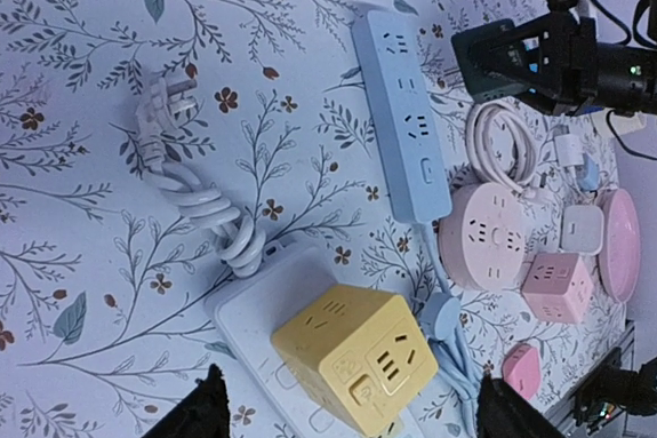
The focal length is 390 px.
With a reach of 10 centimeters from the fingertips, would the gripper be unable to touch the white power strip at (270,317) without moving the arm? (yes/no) yes
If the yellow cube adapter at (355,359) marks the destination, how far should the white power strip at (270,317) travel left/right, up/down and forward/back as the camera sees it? right: 4.9 centimeters, down: 0.9 centimeters, back: 3.9 centimeters
